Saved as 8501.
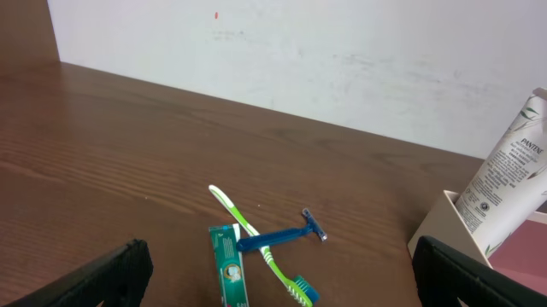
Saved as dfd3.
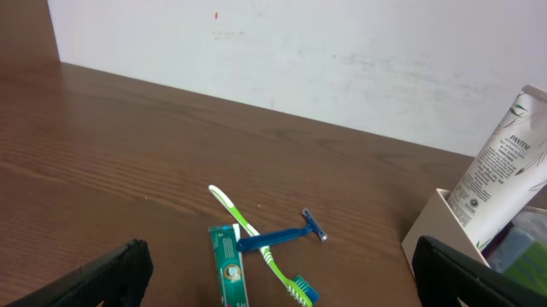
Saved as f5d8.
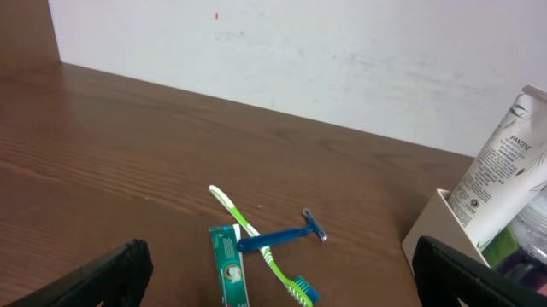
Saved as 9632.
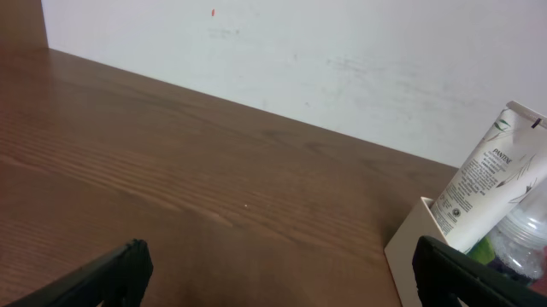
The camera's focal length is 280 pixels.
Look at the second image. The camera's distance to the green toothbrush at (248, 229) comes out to 30.8cm.
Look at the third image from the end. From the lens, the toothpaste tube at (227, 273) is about 24.9cm away.
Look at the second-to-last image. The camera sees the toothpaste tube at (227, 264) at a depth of 26.2cm.
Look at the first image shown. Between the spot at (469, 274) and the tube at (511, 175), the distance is 22.8cm.
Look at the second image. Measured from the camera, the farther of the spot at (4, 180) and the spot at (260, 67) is the spot at (260, 67).
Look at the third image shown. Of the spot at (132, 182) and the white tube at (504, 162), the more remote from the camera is the spot at (132, 182).
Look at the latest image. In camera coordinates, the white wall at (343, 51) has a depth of 54.5cm.
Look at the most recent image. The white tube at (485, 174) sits 24.8cm from the camera.
